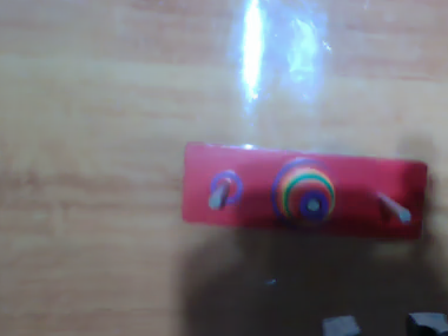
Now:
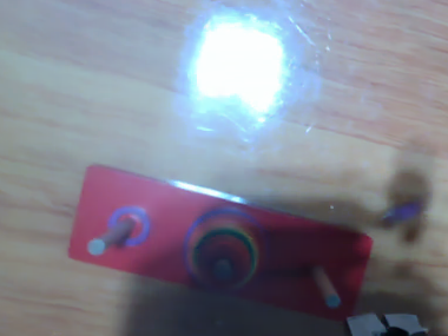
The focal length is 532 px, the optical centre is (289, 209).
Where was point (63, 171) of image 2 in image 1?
[166, 152]
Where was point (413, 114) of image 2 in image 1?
out of view
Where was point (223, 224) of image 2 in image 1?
[301, 173]
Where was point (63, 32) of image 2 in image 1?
[147, 38]
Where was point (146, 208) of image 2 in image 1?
[236, 170]
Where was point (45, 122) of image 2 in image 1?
[146, 114]
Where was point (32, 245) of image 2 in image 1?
[153, 216]
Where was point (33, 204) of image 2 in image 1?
[148, 183]
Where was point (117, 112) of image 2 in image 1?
[200, 96]
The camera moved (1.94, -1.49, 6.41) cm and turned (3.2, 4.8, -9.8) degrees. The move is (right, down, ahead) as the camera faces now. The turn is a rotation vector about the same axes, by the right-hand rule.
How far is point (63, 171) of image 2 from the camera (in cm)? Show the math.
In image 1: (166, 152)
Lens distortion: small
Corrected for the turn = (166, 152) rotated by (-3.2, -4.8, 9.8) degrees = (128, 157)
Shift in x = 128 - 63 = 65 px
Pixels from centre = 128 - 289 = -161 px
Depth = (focal length * move right - pixels from centre * move ahead) / shift = (532 * 1.94 - (-161) * 6.41) / 65 = (1032.08 - (-1032.01)) / 65 = 2064.09 / 65 = 31.8 cm
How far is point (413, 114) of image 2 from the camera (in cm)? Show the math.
In image 1: out of view, so can't triangulate
Depth: about 33.6 cm
